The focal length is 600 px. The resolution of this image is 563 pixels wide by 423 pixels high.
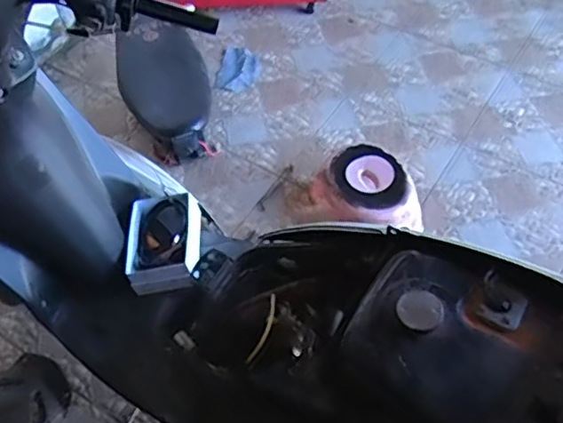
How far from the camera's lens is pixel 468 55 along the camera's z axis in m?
2.274

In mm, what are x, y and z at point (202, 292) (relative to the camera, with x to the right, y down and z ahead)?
(-128, 132, 972)

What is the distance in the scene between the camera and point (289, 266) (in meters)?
1.063

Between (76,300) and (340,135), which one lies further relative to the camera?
(340,135)

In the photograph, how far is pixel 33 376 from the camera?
1446 millimetres

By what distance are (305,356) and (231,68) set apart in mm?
1437

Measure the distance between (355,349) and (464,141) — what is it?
1372 mm

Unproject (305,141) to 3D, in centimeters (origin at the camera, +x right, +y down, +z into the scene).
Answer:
(7.6, -22.4, 192.6)

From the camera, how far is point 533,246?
1676 mm

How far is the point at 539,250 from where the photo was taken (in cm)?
166.6

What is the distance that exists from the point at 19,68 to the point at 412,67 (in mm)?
1570

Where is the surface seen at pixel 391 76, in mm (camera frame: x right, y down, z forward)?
(400, -491, 2183)

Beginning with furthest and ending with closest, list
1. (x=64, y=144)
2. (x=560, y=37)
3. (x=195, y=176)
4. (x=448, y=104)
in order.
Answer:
1. (x=560, y=37)
2. (x=448, y=104)
3. (x=195, y=176)
4. (x=64, y=144)

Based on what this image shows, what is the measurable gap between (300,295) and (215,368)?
0.191 meters

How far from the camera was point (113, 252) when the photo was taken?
4.292 feet

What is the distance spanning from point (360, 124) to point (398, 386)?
140.4 cm

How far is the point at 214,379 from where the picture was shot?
0.942 m

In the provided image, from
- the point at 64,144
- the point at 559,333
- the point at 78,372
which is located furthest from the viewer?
the point at 78,372

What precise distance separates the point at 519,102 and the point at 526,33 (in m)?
0.461

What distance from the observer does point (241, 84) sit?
6.933 ft

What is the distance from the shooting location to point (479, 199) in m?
1.795

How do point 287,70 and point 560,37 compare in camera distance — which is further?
point 560,37

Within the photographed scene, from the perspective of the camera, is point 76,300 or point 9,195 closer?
point 9,195
